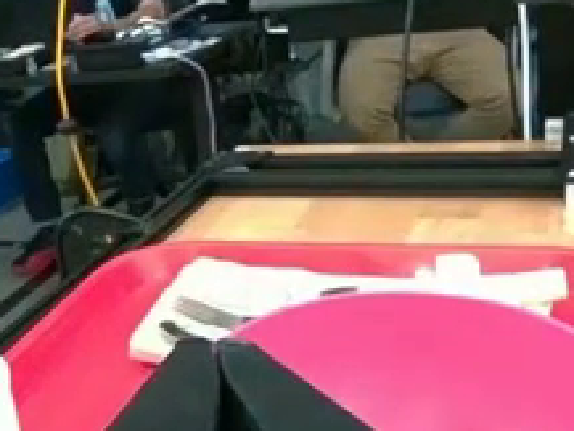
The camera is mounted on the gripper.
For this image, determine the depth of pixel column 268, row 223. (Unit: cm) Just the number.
75.8
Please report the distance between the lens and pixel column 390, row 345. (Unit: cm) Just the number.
38.2
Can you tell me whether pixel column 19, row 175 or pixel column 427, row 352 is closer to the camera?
pixel column 427, row 352
